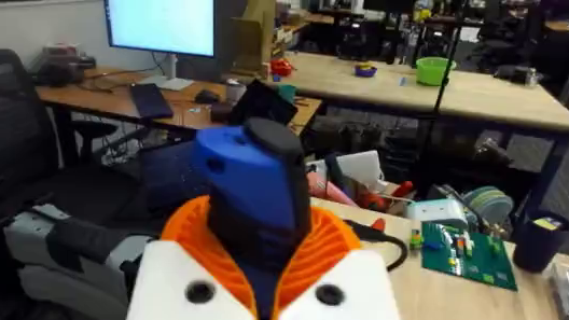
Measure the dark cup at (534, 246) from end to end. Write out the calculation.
Physical span ~ 11.9 cm
Endpoints: (522, 267), (555, 213)
Span in pixels = sqrt((555 - 522)**2 + (267 - 213)**2) = 63 px
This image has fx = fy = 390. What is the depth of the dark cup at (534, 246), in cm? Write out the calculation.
Depth = focal length * physical span / span in pixels = 390 * 11.9 / 63 = 73.7 cm
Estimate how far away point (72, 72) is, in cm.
206.1
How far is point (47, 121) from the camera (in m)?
1.904
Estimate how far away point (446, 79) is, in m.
1.883
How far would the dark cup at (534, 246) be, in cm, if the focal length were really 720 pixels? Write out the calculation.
Depth = focal length * physical span / span in pixels = 720 * 11.9 / 63 = 136.0 cm
